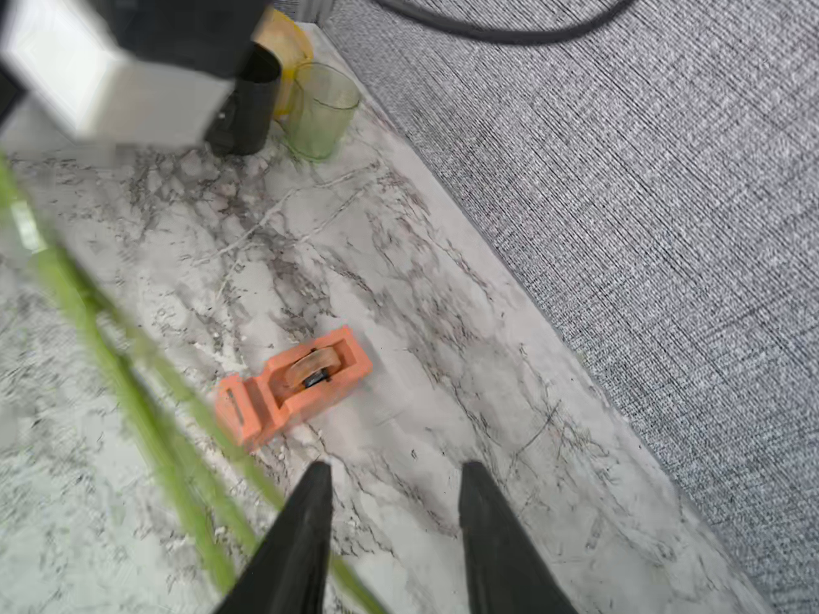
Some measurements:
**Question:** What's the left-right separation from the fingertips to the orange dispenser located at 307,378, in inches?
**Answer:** left by 2.9 inches

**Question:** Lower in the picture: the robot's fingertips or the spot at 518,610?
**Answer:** the spot at 518,610

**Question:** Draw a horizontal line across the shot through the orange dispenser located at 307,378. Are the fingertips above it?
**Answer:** no

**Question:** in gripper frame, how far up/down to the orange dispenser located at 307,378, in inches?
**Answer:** down by 5.4 inches

